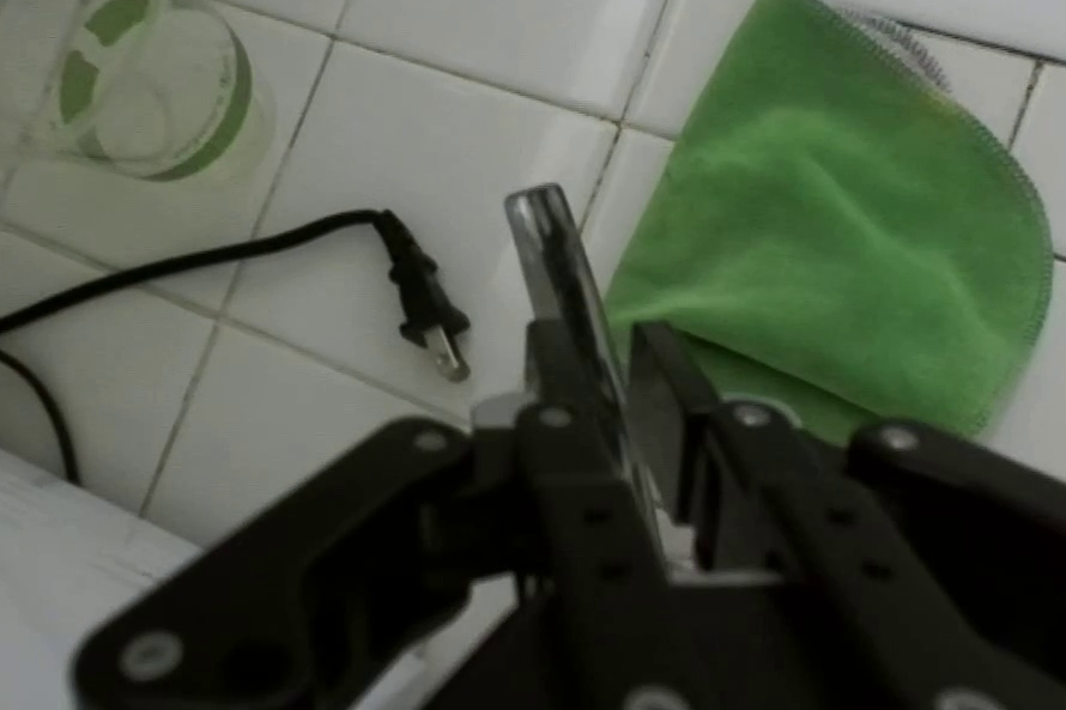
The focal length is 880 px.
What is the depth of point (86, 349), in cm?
33.4
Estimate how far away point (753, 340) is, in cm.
24.2
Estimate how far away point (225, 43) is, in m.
0.281
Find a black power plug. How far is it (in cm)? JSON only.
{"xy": [422, 296], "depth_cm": 28.8}
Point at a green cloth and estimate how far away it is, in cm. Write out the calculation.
Location: (849, 193)
Edges: (668, 154), (1047, 315)
Span in pixels = sqrt((1047 - 668)^2 + (315 - 154)^2) = 412 px
Physical span ≈ 11.6 cm
Distance = focal length * physical span / span in pixels = 880 * 11.6 / 412 = 24.8 cm
